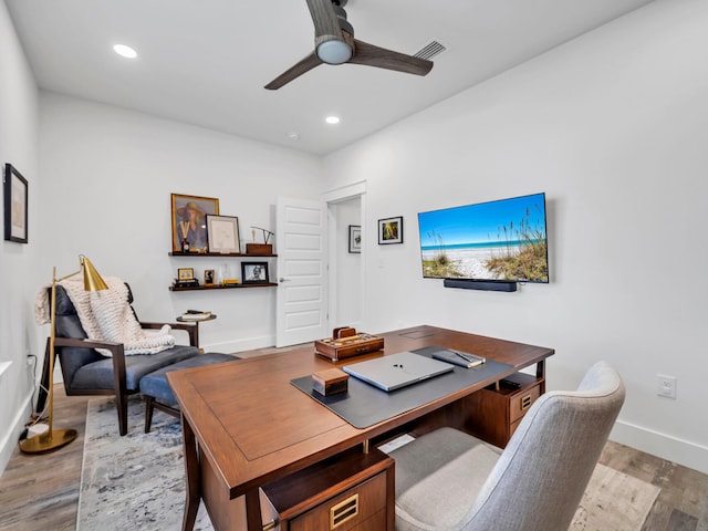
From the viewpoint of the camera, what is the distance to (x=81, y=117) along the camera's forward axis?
3342mm

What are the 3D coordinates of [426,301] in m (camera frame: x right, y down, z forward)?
(0.76, 0.38, 3.54)

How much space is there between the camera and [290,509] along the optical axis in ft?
2.56

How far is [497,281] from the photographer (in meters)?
2.83

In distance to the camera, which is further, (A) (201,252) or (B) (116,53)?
(A) (201,252)

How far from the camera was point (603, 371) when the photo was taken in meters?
0.92

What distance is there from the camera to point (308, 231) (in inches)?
190

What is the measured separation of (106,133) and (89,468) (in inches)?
124

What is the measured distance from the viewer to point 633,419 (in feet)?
7.22

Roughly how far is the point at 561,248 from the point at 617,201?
45cm

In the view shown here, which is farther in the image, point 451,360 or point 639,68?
point 639,68

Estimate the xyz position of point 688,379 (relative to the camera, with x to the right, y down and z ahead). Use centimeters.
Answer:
(199, 68, 199)

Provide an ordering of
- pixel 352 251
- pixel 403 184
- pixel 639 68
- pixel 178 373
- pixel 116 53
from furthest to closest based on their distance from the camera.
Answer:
pixel 352 251 → pixel 403 184 → pixel 116 53 → pixel 639 68 → pixel 178 373

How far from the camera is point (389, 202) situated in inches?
157

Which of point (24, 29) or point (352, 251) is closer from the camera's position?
point (24, 29)

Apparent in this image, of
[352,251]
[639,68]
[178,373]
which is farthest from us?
[352,251]

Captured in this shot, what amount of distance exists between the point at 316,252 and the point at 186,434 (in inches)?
147

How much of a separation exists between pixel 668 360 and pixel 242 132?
4551 mm

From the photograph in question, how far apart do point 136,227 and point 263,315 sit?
183cm

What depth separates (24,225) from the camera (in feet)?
8.20

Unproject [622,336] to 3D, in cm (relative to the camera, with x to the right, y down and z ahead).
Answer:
(179, 47, 223)

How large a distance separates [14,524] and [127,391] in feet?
2.71

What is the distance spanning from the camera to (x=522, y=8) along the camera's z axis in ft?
7.10
